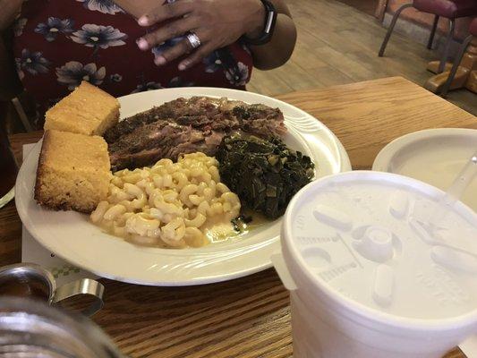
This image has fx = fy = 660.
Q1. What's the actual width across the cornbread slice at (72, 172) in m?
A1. 0.064

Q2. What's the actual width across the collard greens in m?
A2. 0.086

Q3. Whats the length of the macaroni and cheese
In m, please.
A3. 0.130

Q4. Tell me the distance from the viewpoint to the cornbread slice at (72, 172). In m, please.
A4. 0.569

